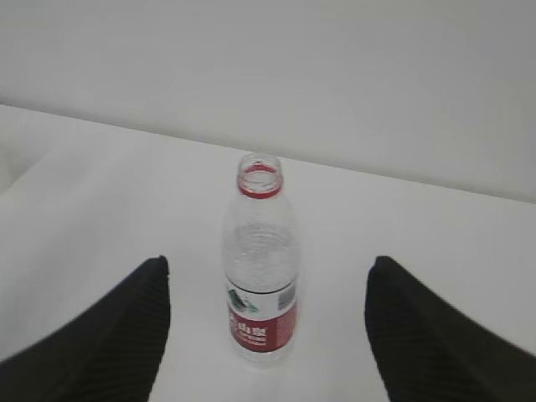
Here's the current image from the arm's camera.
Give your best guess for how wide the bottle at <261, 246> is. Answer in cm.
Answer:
That'd be about 5.9 centimetres.
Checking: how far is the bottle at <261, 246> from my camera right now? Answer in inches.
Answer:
It's roughly 11.7 inches from the lens.
